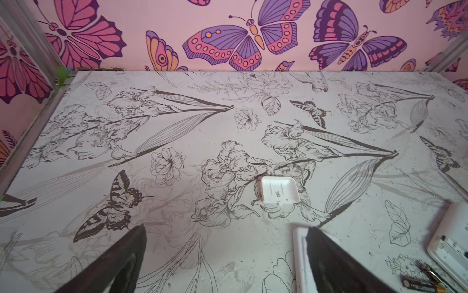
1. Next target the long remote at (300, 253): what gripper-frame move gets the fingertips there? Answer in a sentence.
I can touch the long remote at (300, 253) with my fingertips by moving 9.1 centimeters to the right, 10.8 centimeters down and 5.7 centimeters forward.
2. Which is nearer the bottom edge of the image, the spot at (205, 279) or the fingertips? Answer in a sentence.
The spot at (205, 279) is nearer the bottom of the image than the fingertips.
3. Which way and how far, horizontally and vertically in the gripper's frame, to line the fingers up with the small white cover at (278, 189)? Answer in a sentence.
Aligning the claw with the small white cover at (278, 189) in the end effector's frame takes 8.5 centimeters to the right and 8.6 centimeters down.
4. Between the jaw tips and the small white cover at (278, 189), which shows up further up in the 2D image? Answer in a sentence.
The small white cover at (278, 189) is further up in the 2D image.
